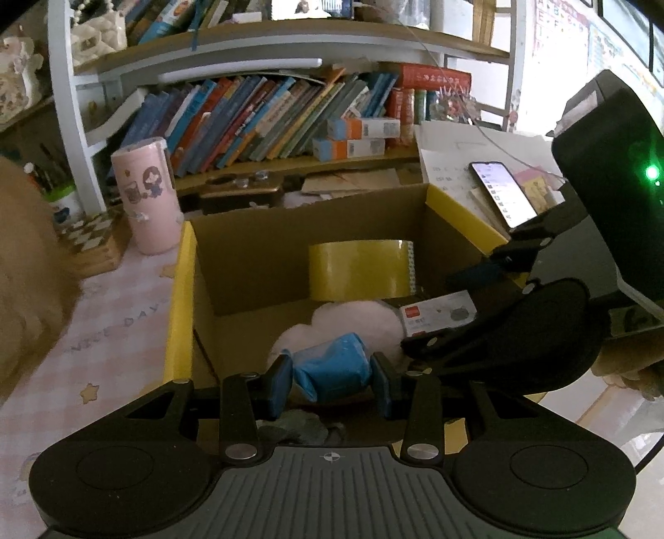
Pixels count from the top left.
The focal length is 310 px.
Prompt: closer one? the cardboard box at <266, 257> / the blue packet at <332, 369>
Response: the blue packet

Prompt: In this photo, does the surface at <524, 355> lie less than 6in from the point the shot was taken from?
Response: yep

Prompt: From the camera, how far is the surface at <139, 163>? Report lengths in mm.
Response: 328mm

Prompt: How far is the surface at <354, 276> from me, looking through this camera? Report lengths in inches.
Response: 8.7in

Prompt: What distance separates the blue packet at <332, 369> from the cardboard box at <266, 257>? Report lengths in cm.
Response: 16.6cm

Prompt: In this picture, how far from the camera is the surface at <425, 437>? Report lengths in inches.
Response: 2.6in

